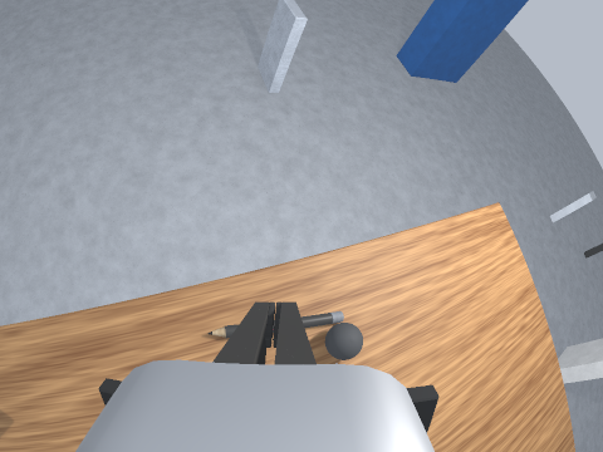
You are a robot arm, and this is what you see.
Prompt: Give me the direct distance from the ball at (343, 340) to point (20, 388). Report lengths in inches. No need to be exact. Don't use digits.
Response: thirteen inches

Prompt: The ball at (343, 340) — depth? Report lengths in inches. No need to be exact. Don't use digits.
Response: twelve inches

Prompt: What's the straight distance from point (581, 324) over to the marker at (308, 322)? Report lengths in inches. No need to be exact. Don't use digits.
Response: eighty-five inches

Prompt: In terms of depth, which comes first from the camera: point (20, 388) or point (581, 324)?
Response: point (20, 388)

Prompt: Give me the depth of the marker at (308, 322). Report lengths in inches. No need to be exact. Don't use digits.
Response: thirteen inches

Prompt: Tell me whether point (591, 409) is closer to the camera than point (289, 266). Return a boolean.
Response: false

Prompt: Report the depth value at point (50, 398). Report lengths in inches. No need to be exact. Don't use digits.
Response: nine inches

